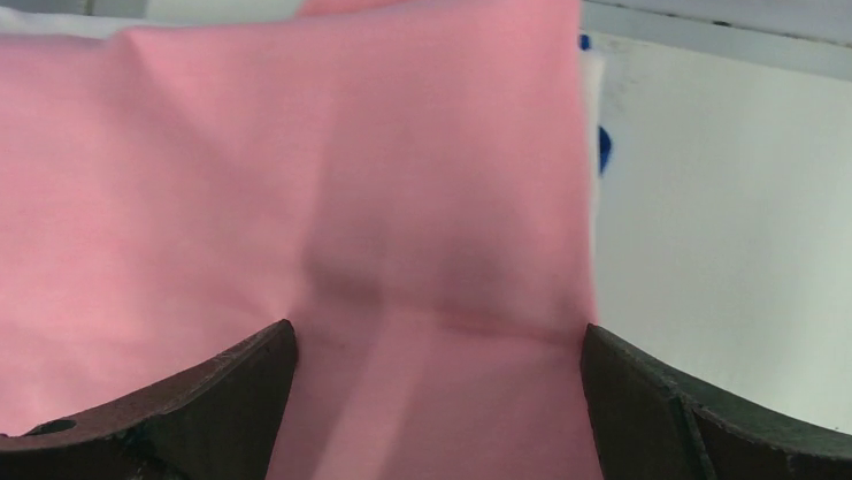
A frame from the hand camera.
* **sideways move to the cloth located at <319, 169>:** 0.036 metres to the left.
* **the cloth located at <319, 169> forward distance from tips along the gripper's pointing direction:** 0.040 metres.
